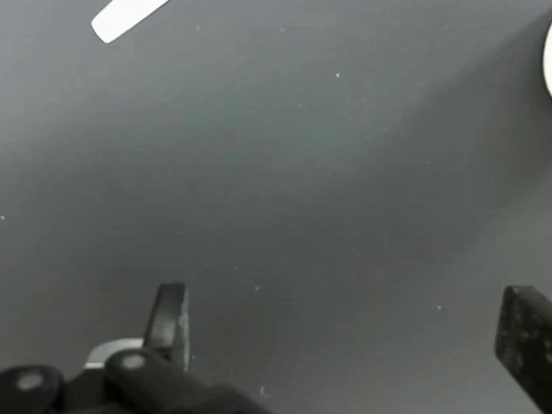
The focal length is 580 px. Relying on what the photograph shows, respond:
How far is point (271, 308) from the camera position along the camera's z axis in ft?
0.990

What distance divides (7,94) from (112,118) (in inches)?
1.71

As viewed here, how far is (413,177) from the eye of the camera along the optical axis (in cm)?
31.1

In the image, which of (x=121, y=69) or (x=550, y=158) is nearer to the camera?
(x=121, y=69)

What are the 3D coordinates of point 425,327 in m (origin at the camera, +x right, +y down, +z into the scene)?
(0.086, 0.070, 0.339)

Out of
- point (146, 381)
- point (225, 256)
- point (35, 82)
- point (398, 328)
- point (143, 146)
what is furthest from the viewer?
point (398, 328)

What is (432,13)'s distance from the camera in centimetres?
29.2

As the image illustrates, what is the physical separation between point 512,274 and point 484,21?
0.145 metres

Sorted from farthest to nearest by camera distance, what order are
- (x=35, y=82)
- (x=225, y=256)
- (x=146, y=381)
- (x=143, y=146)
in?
(x=225, y=256), (x=143, y=146), (x=35, y=82), (x=146, y=381)

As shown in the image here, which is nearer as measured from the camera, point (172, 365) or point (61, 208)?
point (172, 365)

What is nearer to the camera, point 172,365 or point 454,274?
point 172,365

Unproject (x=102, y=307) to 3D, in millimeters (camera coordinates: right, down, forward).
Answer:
(-83, 48, 272)

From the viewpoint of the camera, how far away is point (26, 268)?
25.6cm

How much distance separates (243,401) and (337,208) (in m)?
0.213

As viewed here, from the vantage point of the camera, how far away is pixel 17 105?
0.239 metres

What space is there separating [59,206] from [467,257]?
22.3 cm

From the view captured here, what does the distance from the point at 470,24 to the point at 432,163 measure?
70 millimetres

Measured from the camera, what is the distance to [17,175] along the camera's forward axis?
24.5 cm

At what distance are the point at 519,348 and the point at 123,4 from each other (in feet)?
0.646

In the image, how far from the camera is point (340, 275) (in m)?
0.311

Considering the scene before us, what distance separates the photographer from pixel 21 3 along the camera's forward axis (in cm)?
23.0

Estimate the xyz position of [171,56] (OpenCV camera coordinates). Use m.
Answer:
(-0.046, -0.066, 0.255)

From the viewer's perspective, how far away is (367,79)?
28.9cm
